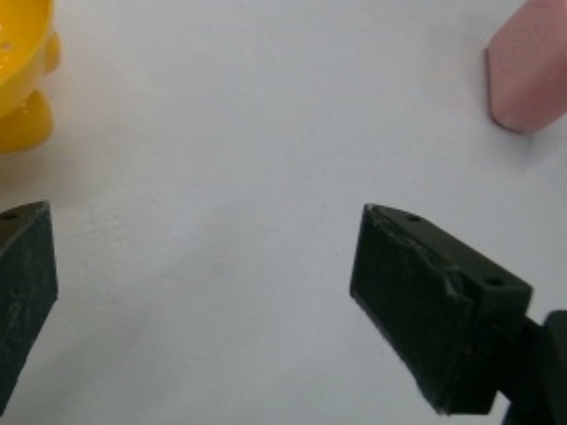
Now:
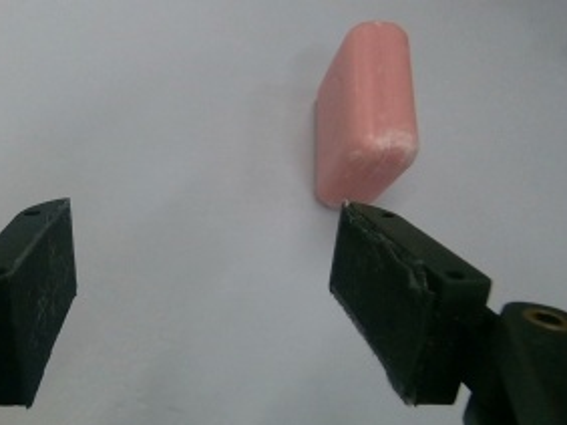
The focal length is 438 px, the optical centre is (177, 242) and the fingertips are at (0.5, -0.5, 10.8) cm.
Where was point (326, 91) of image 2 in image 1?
[514, 27]
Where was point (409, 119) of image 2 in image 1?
out of view
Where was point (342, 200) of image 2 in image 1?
[528, 115]
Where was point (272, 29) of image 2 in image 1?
out of view
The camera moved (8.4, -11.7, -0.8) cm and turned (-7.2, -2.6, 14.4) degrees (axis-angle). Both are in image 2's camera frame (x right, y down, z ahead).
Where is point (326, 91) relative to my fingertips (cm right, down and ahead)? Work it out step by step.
Match in image 1: (514, 27)
Lens distortion: small
Without the rotation = (514, 27) rotated by (7.2, 2.6, -14.4) degrees = (498, -148)
Disparity in y = -148 - 91 = -239 px
Pixels from centre = -148 - 242 = -390 px
Depth = (focal length × move down - pixels from centre × move ahead) / disparity = (438 × (-11.7) - (-390) × (-0.8)) / (-239) = (-5124.6 - 312) / (-239) = -5436.6 / (-239) = 22.7 cm
Right of the camera = (x - centre x) × depth / focal length = (326 - 177) × 22.7 / 438 = 7.7 cm
Down from the camera = (y - centre y) × depth / focal length = (91 - 242) × 22.7 / 438 = -7.8 cm
Offset = (right, down, depth) - fingertips = (7.7, -7.8, 22.7) - (0.5, -0.5, 10.8) = (7.2, -7.3, 11.9) cm
Between the fingers? no
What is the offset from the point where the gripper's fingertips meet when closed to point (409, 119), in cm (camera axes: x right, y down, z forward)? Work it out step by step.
Match in image 1: out of view, so can't triangulate
Depth ≈ 18.2 cm
Right of the camera = (x - centre x) × depth / focal length = (409 - 177) × 18.2 / 438 = 9.6 cm
Down from the camera = (y - centre y) × depth / focal length = (119 - 242) × 18.2 / 438 = -5.1 cm
Offset = (right, down, depth) - fingertips = (9.6, -5.1, 18.2) - (0.5, -0.5, 10.8) = (9.1, -4.6, 7.4) cm
Between the fingers? no
